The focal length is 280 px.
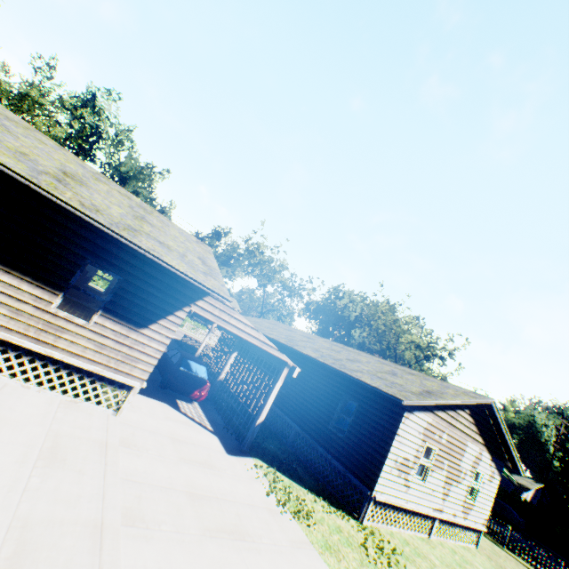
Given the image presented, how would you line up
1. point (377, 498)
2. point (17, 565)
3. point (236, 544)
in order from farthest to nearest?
point (377, 498) → point (236, 544) → point (17, 565)

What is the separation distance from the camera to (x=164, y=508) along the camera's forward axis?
229 inches

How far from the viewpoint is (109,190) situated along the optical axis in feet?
33.8

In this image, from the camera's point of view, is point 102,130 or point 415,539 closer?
point 415,539

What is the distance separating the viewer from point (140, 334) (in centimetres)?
850

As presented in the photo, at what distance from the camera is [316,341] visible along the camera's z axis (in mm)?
20750

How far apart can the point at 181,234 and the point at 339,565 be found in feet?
40.0

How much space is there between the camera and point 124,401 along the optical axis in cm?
850

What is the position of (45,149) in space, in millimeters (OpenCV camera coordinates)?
(-7696, -4342, 9172)

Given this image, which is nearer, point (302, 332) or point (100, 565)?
point (100, 565)

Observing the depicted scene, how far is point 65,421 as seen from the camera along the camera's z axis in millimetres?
6832

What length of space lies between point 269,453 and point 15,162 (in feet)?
41.0

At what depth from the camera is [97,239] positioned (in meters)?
7.81

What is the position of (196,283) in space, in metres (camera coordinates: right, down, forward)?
(-2.47, -0.04, 8.03)

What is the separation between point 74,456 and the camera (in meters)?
5.89

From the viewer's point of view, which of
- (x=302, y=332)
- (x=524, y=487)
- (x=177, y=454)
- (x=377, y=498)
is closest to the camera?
(x=177, y=454)

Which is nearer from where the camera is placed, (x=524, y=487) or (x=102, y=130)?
(x=524, y=487)

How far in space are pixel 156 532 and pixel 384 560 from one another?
7365 millimetres

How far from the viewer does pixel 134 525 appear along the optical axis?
505 cm

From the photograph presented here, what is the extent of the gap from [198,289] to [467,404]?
13205mm

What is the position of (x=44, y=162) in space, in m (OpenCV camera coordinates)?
(-6.65, -3.39, 7.89)

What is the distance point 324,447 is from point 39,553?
10936mm

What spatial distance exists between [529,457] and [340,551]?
284 feet
